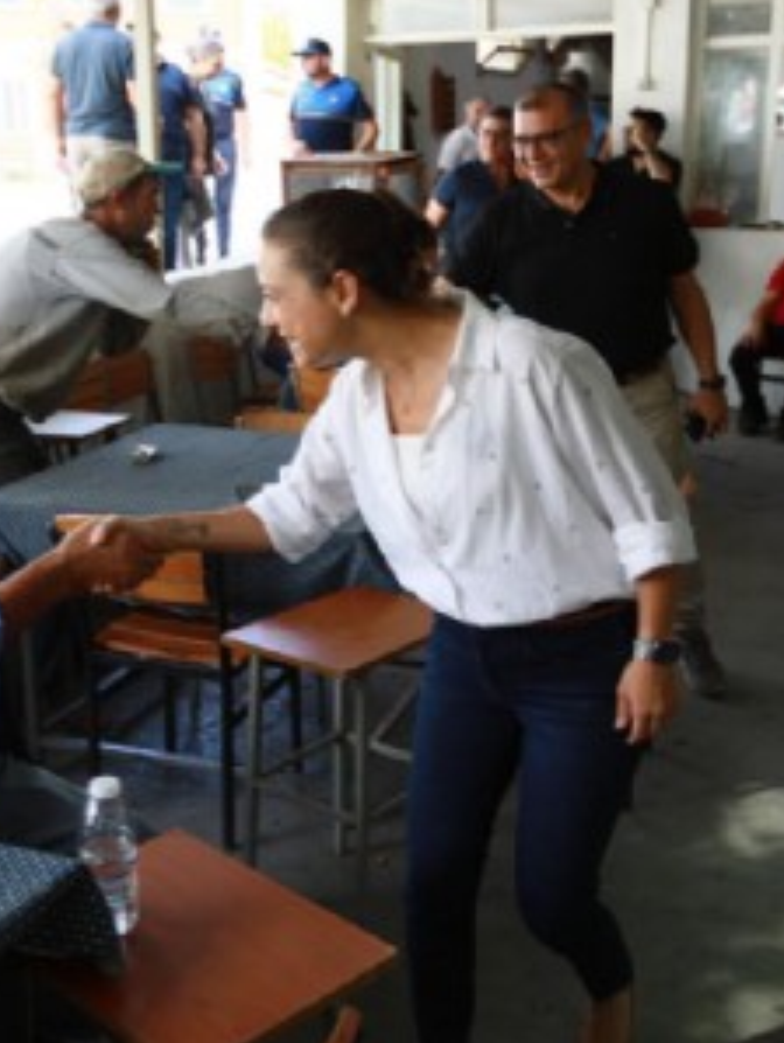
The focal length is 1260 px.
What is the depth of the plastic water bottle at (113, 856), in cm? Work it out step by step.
Edges: (116, 776), (116, 936)
Physical size ≈ 22.1 cm
Apparent size = 936 - 776 = 160 px
Depth = focal length × physical size / apparent size = 1260 × 22.1 / 160 = 174.0 cm
